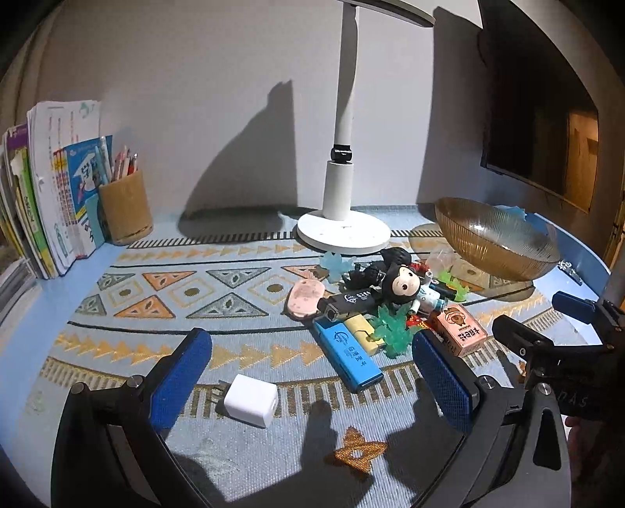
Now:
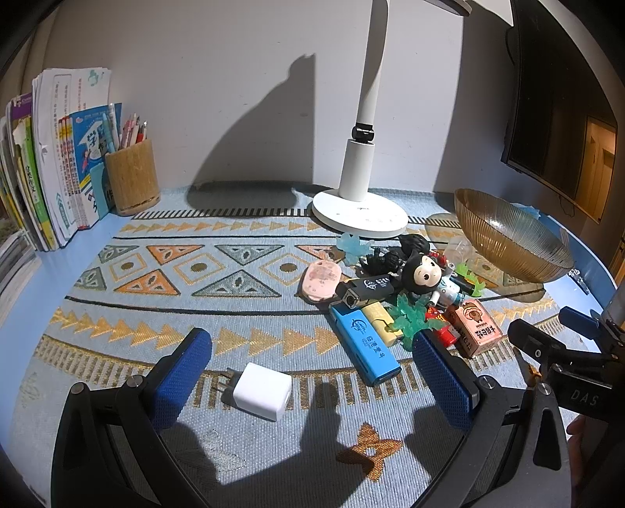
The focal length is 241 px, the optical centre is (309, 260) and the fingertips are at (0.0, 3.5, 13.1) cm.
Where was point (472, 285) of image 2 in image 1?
[454, 290]
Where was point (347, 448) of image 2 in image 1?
[333, 451]
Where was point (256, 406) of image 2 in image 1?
[247, 413]
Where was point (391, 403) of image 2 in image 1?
[375, 408]
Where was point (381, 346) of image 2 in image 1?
[362, 355]
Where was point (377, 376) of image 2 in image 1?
[359, 382]
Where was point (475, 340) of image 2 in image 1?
[458, 343]
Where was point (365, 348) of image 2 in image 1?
[347, 357]
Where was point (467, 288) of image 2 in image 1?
[449, 294]
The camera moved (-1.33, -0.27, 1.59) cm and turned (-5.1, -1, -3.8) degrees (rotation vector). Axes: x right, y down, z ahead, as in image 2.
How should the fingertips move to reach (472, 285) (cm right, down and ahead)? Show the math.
In image 1: (454, 290)
Lens distortion: too large to triangulate
Estimated depth ≈ 21.8 cm
Right of the camera ≈ 17.8 cm
Down from the camera ≈ 2.7 cm
From the fingertips = (right, down, depth) − fingertips = (17.8, 2.7, 21.8) − (0.0, 3.5, 13.1) = (17.8, -0.8, 8.7) cm
Between the fingers? no
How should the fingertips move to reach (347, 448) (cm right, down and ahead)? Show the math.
In image 1: (333, 451)
Lens distortion: significant, but it mostly cancels in the depth
Without the rotation = (333, 451) rotated by (5.1, 1, 3.8) degrees = (324, 420)
Parallax in y = 420 − 448 = -28 px
Pixels from centre = 420 − 260 = 160 px
Depth = (focal length × move down − pixels from centre × move ahead) / parallax = (241 × (-0.27) − 160 × 1.59) / (-28) = (-65.07 − 254.4) / (-28) = -319.47 / (-28) = 11.4 cm
Right of the camera ≈ 2.3 cm
Down from the camera ≈ 11.6 cm
From the fingertips = (right, down, depth) − fingertips = (2.3, 11.6, 11.4) − (0.0, 3.5, 13.1) = (2.3, 8.1, -1.7) cm
Between the fingers? no
